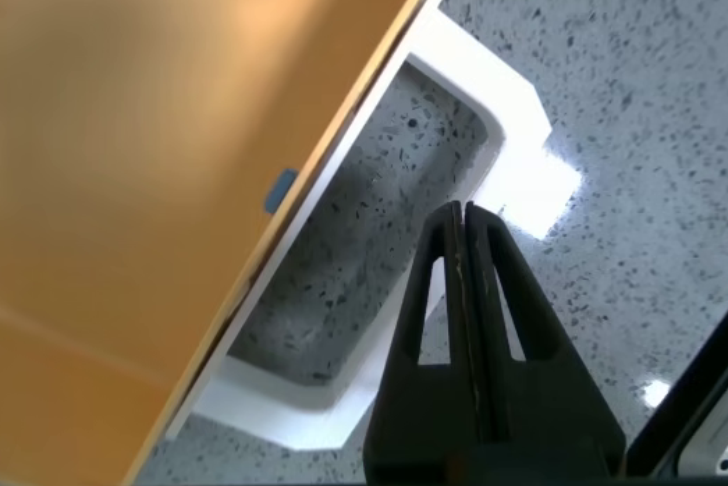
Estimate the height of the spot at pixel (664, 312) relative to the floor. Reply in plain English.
Relative to the floor, the height of the spot at pixel (664, 312) is 0 millimetres.

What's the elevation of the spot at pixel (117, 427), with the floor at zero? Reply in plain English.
The spot at pixel (117, 427) is 34 millimetres above the floor.

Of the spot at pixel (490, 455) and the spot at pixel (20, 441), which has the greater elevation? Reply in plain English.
Of the spot at pixel (490, 455) and the spot at pixel (20, 441), the spot at pixel (490, 455) is higher.

